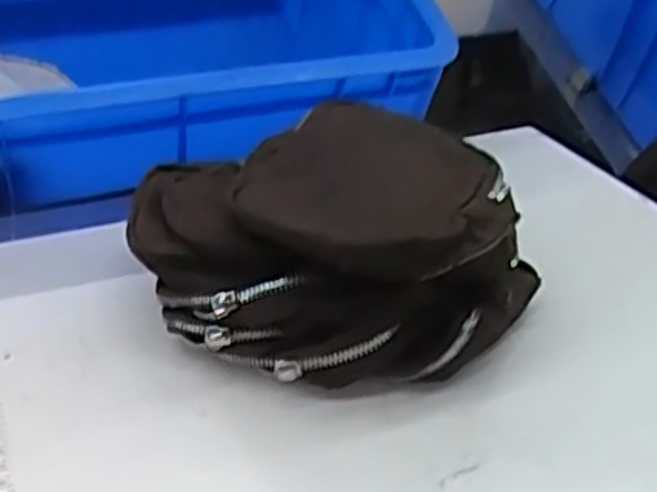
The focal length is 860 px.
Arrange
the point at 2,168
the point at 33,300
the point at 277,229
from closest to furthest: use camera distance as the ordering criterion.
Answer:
1. the point at 277,229
2. the point at 33,300
3. the point at 2,168

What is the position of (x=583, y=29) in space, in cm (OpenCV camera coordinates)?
(27.6, -23.4, 92.5)

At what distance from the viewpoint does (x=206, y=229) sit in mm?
419

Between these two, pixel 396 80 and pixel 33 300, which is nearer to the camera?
pixel 33 300

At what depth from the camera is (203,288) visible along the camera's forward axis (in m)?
0.418

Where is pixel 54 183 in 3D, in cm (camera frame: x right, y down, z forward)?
(-18.0, -4.1, 56.7)

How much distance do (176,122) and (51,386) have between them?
21.8 centimetres

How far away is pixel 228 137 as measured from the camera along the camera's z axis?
59.7 centimetres

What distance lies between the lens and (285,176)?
42.9 cm

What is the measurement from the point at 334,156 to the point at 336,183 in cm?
2.1

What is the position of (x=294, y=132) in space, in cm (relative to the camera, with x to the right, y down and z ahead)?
(-1.8, -6.1, 46.5)

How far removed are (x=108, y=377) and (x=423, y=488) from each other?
6.44 inches

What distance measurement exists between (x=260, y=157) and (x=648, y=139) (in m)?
0.535

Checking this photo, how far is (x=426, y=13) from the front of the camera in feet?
2.001

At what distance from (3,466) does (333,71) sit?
0.340 meters

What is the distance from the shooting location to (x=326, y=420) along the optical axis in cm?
39.2

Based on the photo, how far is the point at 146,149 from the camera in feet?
1.887

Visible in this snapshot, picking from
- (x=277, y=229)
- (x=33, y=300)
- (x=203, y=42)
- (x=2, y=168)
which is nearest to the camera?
(x=277, y=229)

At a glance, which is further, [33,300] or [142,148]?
[142,148]

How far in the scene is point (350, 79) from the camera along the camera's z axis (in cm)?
59.5

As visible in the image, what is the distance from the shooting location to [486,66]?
1.036m

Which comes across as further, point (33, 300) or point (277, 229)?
point (33, 300)

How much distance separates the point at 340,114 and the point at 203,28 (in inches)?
18.23
